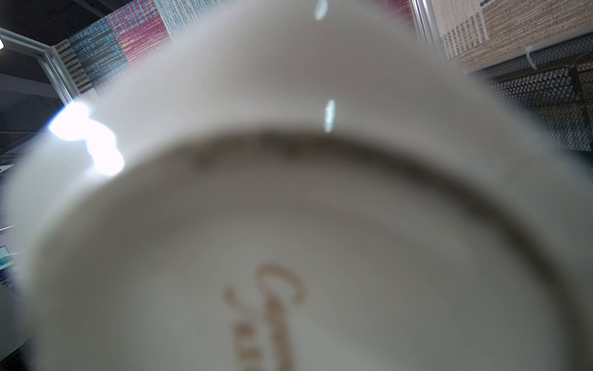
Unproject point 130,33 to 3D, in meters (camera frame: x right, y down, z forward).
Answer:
(-0.466, -0.400, 0.595)

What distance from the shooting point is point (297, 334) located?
6.8 centimetres

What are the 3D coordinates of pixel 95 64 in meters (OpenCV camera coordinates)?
(-0.580, -0.326, 0.610)

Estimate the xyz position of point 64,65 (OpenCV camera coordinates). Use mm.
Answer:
(-673, -324, 611)

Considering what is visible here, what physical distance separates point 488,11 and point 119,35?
3.053 feet

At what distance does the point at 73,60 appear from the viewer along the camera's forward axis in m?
0.609

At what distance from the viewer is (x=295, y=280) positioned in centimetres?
5.5

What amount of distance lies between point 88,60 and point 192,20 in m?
0.329

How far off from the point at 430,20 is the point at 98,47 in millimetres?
950

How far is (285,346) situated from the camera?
6.3 centimetres

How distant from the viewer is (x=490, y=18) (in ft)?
1.472

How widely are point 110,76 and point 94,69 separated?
4.6cm

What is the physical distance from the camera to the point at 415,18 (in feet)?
2.003

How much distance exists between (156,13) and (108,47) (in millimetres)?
171

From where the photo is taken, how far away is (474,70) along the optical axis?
50.9 centimetres

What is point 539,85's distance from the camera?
0.284m

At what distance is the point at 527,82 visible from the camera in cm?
29.3
